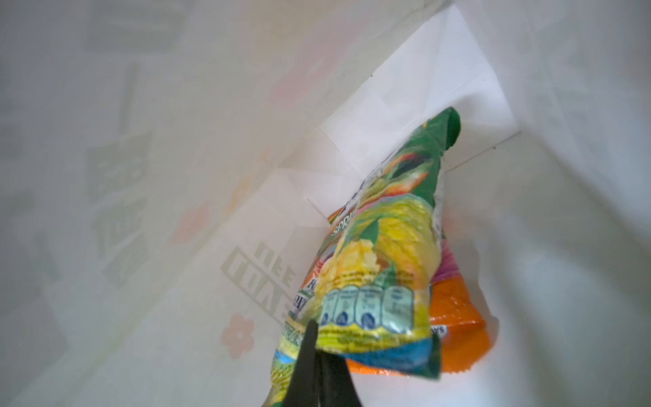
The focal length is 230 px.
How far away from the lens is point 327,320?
82 millimetres

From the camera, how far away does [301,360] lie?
2.79 inches

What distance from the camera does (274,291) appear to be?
19.7cm

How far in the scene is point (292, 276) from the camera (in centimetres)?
21.3

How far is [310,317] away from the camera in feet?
0.340

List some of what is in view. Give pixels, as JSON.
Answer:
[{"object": "orange packet", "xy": [454, 317]}, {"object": "green-yellow snack", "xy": [380, 253]}]

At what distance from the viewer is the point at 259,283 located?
19.2 cm

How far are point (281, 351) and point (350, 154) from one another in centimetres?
17.2

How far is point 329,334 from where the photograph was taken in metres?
0.078

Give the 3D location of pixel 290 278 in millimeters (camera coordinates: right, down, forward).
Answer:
(-28, 67, 211)

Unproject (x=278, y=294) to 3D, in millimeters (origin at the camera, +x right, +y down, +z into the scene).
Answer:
(-37, 75, 198)

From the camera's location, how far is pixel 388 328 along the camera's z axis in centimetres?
7.2
